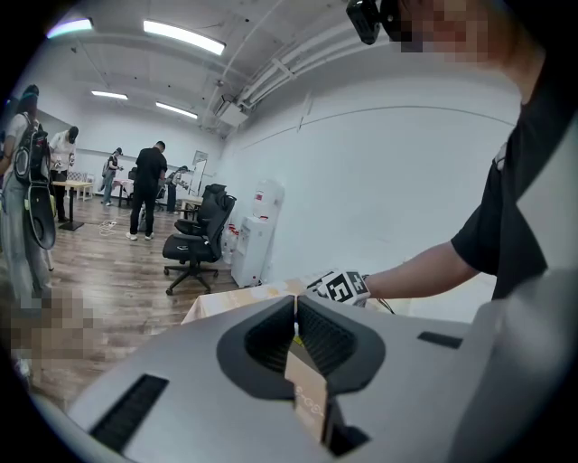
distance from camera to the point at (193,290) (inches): 47.4
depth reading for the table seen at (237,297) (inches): 15.8
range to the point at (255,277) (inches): 64.5
